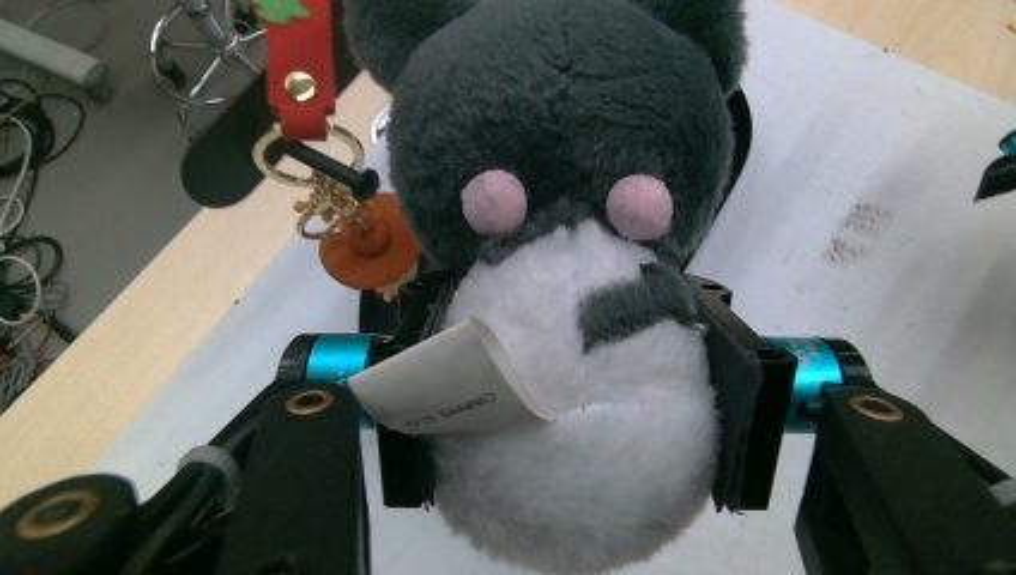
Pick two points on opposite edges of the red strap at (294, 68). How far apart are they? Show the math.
Physical span ≈ 1.6 cm
Endpoints: (268, 70), (332, 67)
Apparent span = √((332 − 268)² + (70 − 67)²) = 64 px
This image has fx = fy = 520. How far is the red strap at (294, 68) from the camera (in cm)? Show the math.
Depth = focal length × physical span / apparent span = 520 × 1.6 / 64 = 13.0 cm
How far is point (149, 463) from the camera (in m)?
0.29
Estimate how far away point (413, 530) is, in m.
0.27
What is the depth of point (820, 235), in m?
0.32
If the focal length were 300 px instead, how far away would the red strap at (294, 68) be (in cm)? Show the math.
Depth = focal length × physical span / apparent span = 300 × 1.6 / 64 = 7.5 cm
